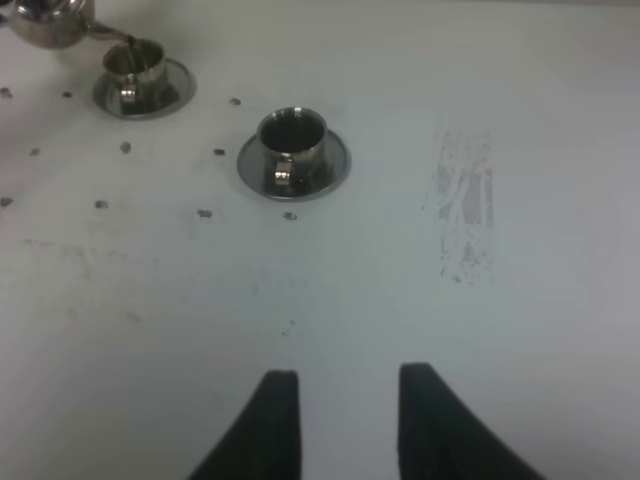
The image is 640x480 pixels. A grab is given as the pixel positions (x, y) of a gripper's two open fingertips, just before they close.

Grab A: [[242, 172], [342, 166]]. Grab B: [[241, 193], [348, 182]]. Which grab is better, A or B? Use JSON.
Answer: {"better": "A", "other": "slips"}

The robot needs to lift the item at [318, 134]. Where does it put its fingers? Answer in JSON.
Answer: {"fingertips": [[240, 163], [343, 154]]}

